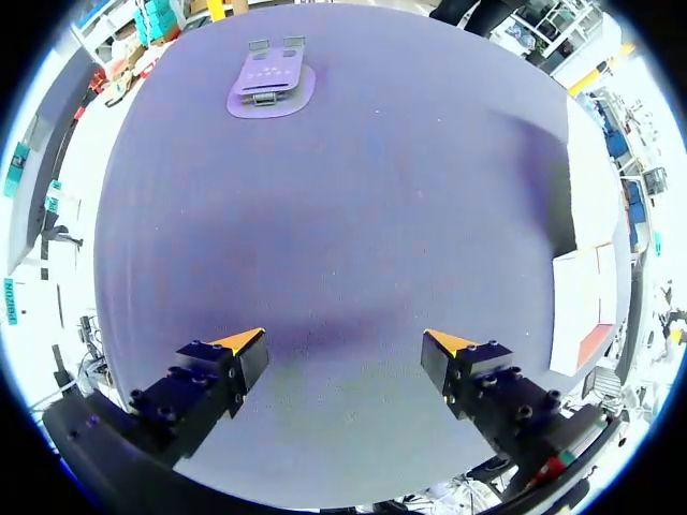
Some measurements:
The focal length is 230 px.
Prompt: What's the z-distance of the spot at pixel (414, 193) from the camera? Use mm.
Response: 166 millimeters

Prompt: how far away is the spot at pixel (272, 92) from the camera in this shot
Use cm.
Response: 14.9 centimeters

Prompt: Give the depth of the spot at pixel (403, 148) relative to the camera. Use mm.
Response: 170 millimeters

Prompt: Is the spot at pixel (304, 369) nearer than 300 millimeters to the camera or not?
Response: yes

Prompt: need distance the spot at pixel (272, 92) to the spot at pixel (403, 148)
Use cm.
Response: 12.1 centimeters

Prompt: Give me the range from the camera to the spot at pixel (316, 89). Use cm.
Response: 16.9 centimeters

